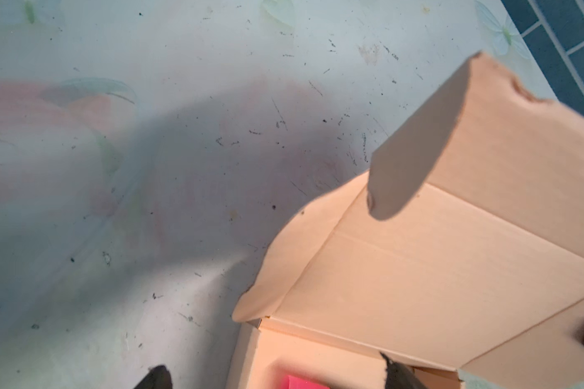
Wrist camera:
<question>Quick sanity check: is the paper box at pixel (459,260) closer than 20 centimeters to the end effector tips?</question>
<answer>yep</answer>
